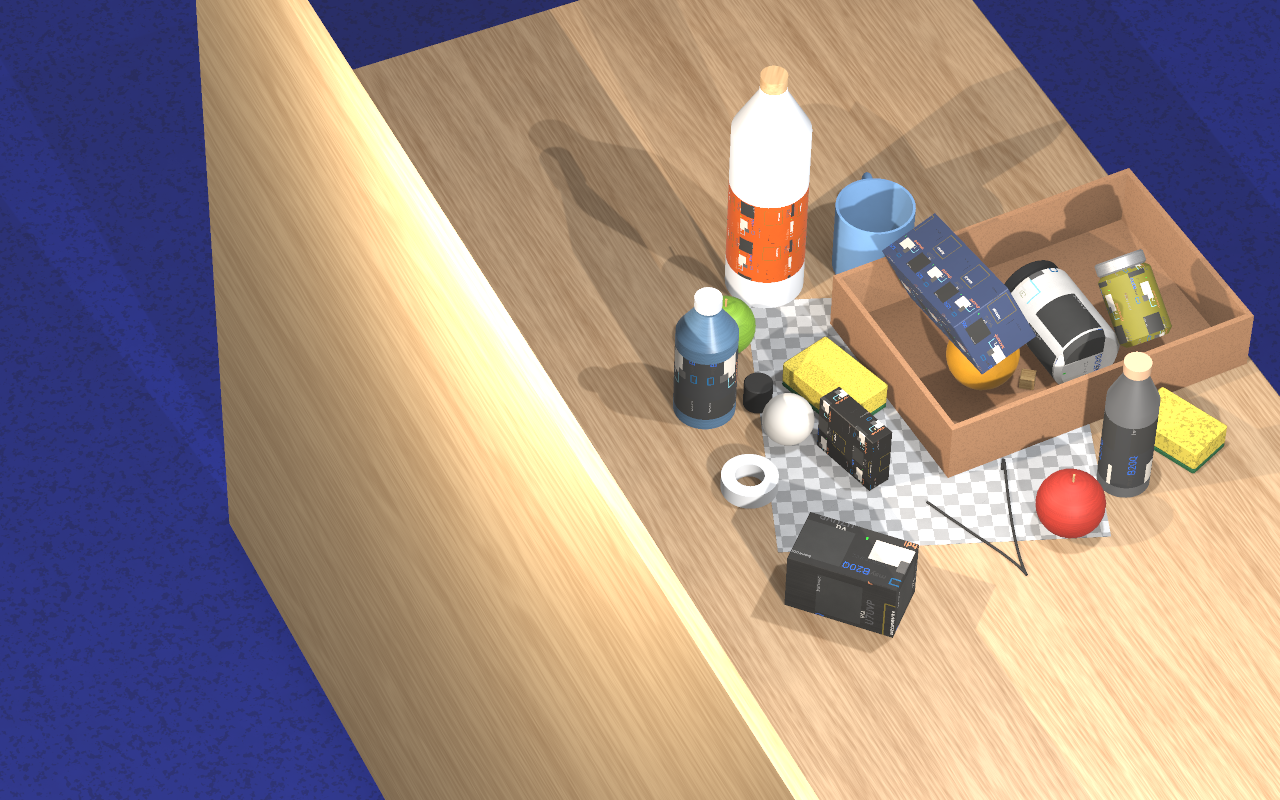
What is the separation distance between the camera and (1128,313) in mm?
5350

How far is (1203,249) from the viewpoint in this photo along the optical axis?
6.59 m

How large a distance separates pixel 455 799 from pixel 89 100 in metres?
1.52

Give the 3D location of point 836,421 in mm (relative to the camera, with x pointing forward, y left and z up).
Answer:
(5295, -210, -23)

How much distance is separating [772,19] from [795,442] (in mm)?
699

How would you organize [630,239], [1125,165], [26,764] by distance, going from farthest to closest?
1. [1125,165]
2. [26,764]
3. [630,239]

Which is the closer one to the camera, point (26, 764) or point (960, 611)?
point (960, 611)

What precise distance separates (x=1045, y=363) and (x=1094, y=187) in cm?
25.5

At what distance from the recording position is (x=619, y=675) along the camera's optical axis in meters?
4.89

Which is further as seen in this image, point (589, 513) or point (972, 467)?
point (972, 467)

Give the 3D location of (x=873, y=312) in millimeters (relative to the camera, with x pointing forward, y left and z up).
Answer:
(5491, -259, 97)

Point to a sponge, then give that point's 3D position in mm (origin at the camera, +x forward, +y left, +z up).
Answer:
(1187,432), at (5333, -589, -35)

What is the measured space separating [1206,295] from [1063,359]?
0.689ft

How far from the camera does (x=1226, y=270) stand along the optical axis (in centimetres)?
656.3

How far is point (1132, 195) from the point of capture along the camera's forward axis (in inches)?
218.64

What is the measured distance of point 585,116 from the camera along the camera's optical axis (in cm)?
570.6

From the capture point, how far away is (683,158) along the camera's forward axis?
5.66 meters

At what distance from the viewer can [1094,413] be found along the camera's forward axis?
5376 mm

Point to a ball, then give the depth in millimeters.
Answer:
(788, 419), 5314 millimeters
